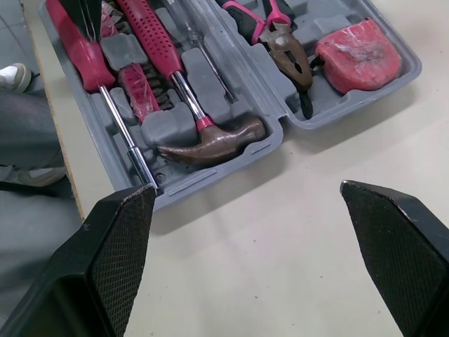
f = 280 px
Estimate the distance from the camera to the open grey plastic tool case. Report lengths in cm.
18.7cm.

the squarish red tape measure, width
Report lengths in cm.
5.7cm.

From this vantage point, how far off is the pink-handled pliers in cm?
21.3cm.

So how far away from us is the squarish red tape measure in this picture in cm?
20.1cm.

